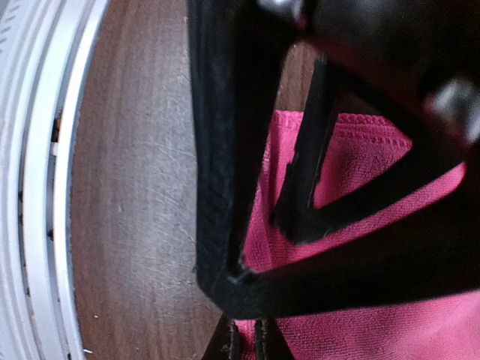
To be in line with the pink towel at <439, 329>, the fingertips should slide 11 cm to the right.
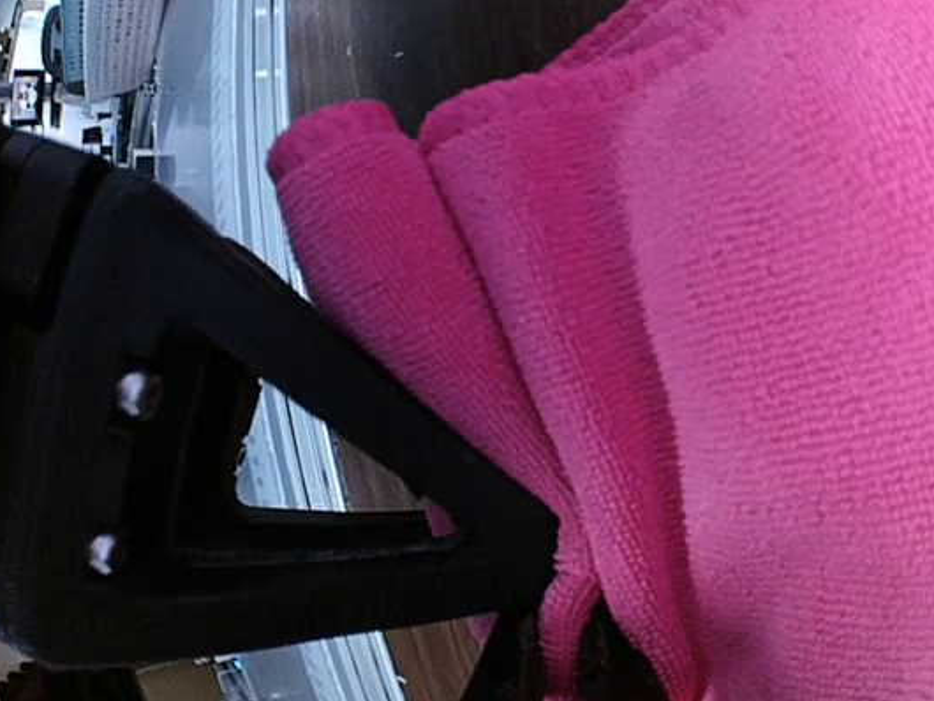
To be in line with the pink towel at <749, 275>, the fingertips should slide 2 cm to the right.
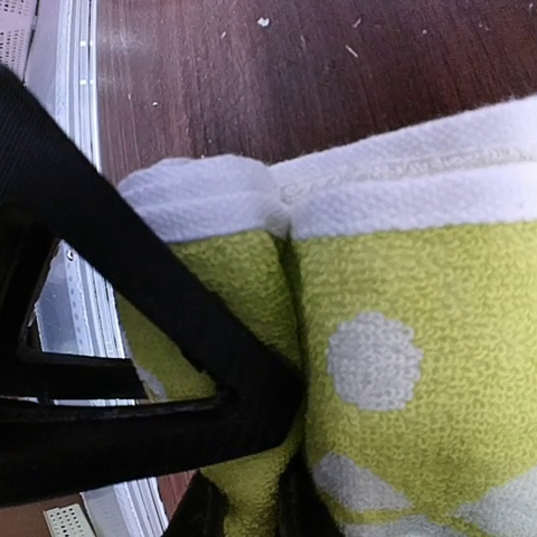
To be in line with the towel at <415, 262>, the fingertips should slide 2 cm to the right.
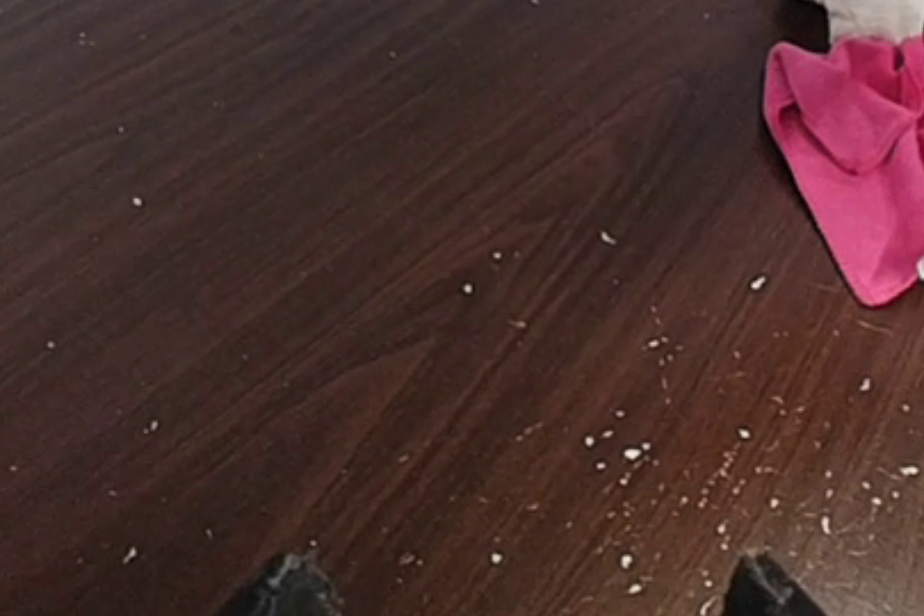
To be in line with the towel at <897, 195>, the fingertips should slide 19 cm to the right.
